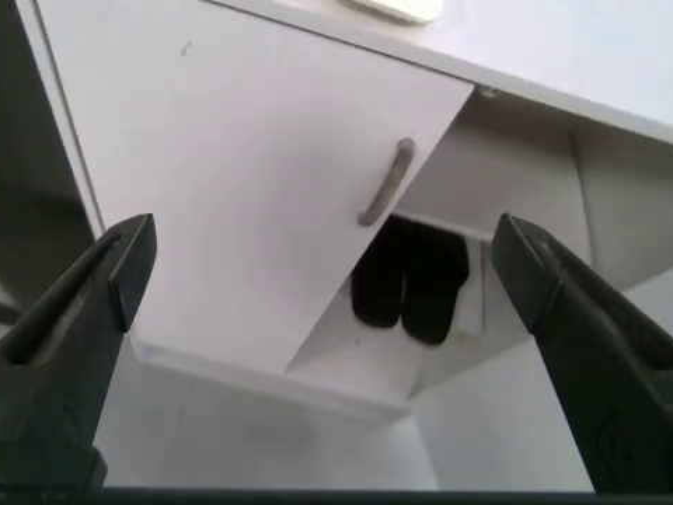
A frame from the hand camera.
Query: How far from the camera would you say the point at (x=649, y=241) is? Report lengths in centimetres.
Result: Depth: 44.7 cm.
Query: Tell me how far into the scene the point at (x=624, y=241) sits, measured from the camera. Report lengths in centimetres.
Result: I'd estimate 47.1 cm.
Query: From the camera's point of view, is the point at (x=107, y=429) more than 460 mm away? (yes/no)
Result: yes
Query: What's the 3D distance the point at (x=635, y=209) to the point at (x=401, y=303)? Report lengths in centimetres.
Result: It's about 29.7 cm.
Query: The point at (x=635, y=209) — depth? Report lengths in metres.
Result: Close to 0.465 m.
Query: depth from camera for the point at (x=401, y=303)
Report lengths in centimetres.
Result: 65.6 cm, roughly.
